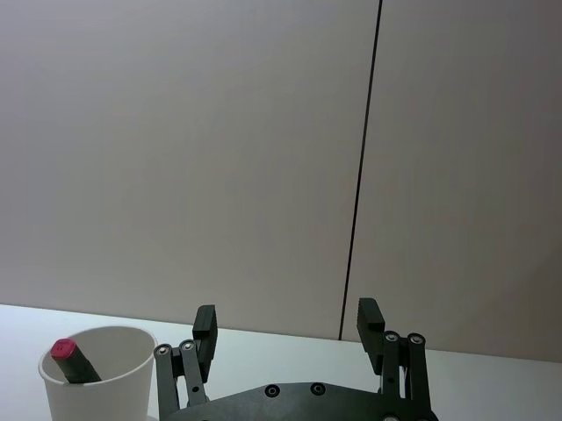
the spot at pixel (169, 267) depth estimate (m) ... 0.547
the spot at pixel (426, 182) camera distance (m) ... 0.482
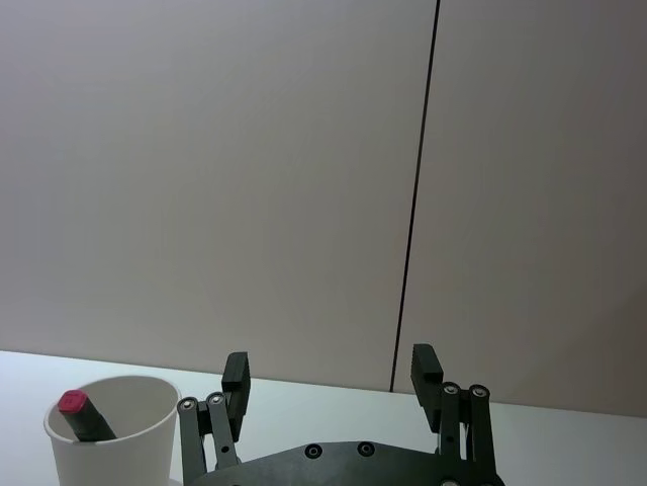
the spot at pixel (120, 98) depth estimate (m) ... 0.489
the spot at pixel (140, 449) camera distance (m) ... 0.269
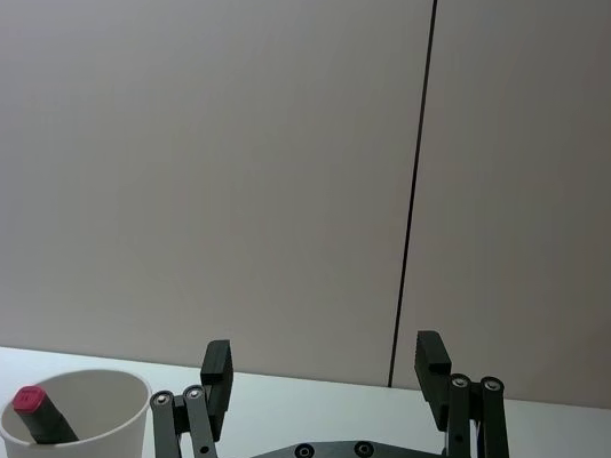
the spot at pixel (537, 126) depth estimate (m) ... 0.460
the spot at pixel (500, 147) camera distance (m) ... 0.470
